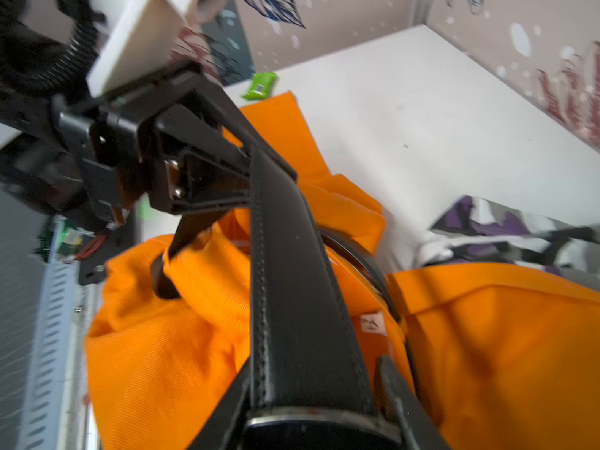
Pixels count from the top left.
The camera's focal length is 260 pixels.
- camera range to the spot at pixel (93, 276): 378 mm
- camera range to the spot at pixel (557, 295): 205 mm
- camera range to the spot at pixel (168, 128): 137 mm
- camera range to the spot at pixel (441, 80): 504 mm
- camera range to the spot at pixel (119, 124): 131 mm
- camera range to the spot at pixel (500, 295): 215 mm
